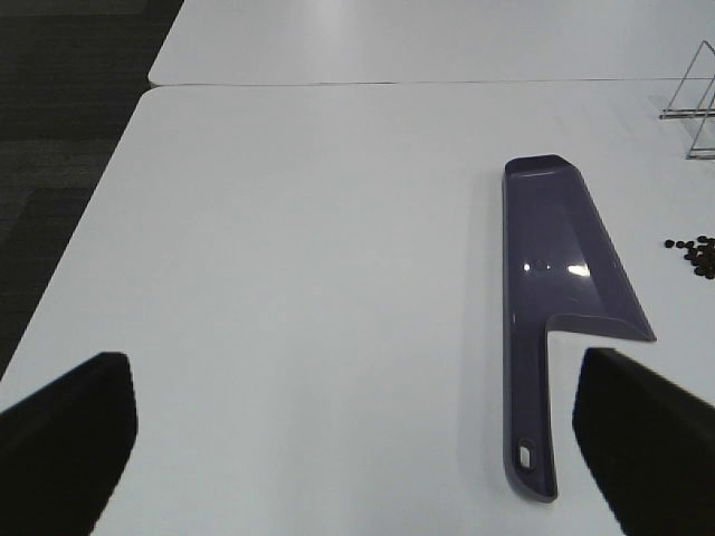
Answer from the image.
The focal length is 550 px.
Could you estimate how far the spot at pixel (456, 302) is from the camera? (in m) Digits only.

0.463

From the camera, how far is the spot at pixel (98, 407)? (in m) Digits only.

0.103

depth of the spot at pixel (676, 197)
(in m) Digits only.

0.543

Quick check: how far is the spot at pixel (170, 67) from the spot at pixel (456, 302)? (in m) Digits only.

0.475

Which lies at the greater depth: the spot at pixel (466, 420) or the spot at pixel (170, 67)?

spot at pixel (170, 67)

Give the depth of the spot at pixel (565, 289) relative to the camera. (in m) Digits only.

0.464

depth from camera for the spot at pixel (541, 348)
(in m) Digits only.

0.424

